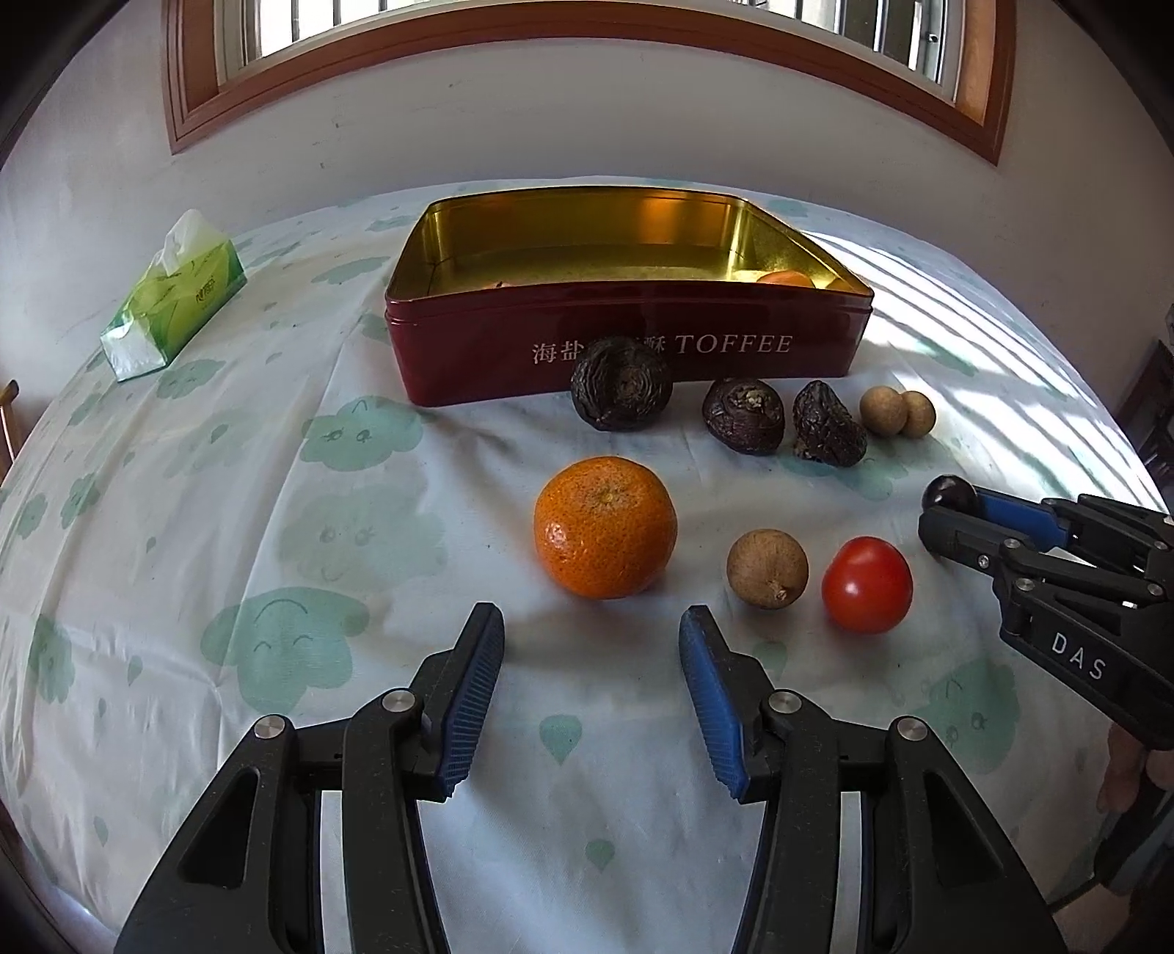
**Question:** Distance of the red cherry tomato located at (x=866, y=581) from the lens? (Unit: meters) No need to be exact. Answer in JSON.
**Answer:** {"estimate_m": 0.11}

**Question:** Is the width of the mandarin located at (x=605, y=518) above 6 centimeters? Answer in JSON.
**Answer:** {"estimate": false}

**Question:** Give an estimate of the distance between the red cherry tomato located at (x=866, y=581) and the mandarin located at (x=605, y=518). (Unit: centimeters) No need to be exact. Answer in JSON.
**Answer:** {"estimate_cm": 8}

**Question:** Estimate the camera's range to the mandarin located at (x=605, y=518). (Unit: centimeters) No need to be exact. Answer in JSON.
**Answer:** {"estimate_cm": 12}

